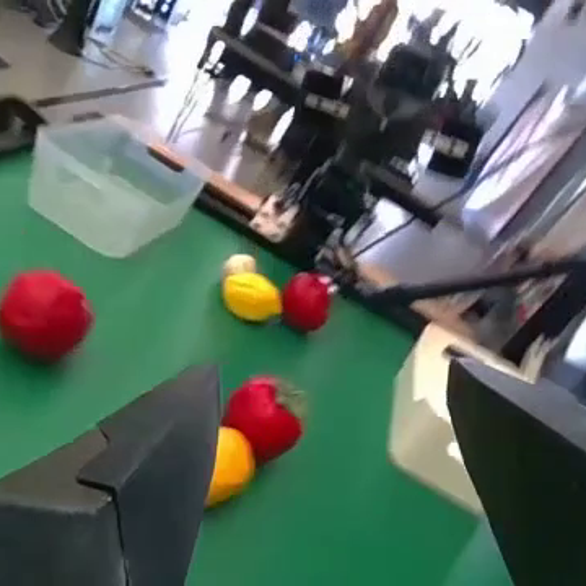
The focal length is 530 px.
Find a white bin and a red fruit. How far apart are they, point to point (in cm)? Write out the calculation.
White bin: at (116, 196), depth ~ 52.4 cm
Red fruit: at (44, 316), depth ~ 37.7 cm
Offset in the image plane ~ 11.5 cm
Depth offset = 52.4 - 37.7 = 14.7 cm
Distance = sqrt(offset in the image plane**2 + depth offset**2) = sqrt(11.5**2 + 14.7**2) = 18.7 cm
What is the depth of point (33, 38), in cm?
337.2
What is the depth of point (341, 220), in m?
0.76
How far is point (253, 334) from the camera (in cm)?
58.9
